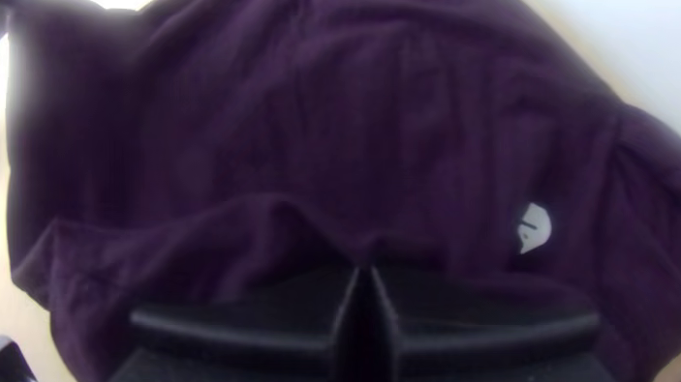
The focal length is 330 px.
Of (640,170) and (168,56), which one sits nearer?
(640,170)

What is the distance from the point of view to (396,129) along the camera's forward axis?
21.0 cm

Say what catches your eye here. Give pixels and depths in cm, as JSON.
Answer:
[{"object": "t-shirt", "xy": [337, 127], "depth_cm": 21.0}]

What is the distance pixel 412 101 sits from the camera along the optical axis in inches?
8.51

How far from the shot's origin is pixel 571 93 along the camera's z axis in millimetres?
215

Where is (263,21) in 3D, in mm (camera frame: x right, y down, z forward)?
(-65, -137, 242)

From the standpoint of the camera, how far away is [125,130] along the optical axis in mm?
205

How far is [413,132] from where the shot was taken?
20.9 centimetres

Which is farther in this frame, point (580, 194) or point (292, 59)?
point (292, 59)

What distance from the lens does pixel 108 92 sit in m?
0.205

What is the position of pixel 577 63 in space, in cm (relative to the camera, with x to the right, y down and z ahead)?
(21.9, -11.8, 23.5)

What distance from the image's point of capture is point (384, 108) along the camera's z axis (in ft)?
0.703

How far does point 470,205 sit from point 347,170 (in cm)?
7.7

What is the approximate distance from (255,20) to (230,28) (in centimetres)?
2.2

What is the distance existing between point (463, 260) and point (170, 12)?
32.3 cm

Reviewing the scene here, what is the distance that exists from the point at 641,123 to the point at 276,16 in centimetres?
32.8

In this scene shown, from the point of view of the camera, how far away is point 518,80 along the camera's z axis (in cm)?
22.0
